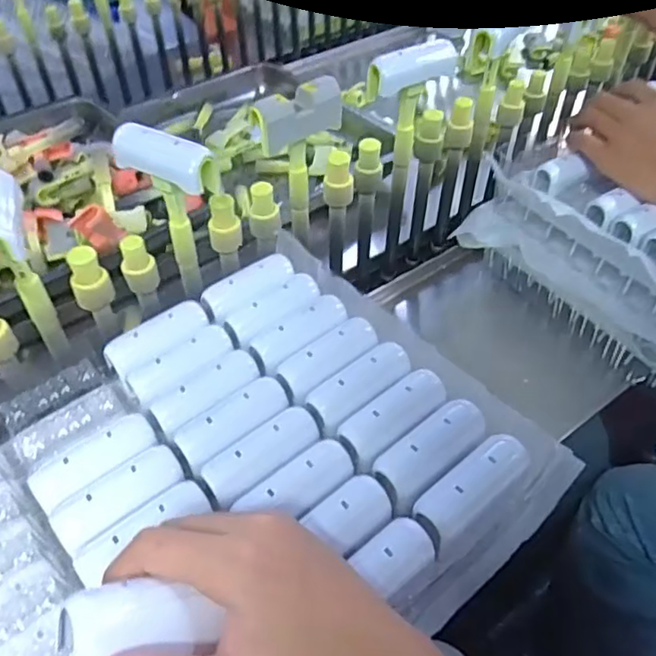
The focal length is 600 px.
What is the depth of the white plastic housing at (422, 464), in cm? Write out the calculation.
Opposite edges: (386, 491), (474, 404)
Real size ≈ 7.4 cm
Size in pixels = √((474 − 386)² + (491 − 404)²) = 124 px
Depth = focal length × real size / size in pixels = 600 × 7.4 / 124 = 35.8 cm
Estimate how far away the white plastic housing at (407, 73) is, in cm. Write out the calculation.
Opposite edges: (366, 83), (458, 52)
Real size ≈ 7.9 cm
Size in pixels = √((458 − 366)² + (83 − 52)²) = 97 px
Depth = focal length × real size / size in pixels = 600 × 7.9 / 97 = 48.9 cm
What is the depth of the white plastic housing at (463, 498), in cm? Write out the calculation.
Opposite edges: (431, 534), (526, 450)
Real size ≈ 7.5 cm
Size in pixels = √((526 − 431)² + (534 − 450)²) = 127 px
Depth = focal length × real size / size in pixels = 600 × 7.5 / 127 = 35.4 cm
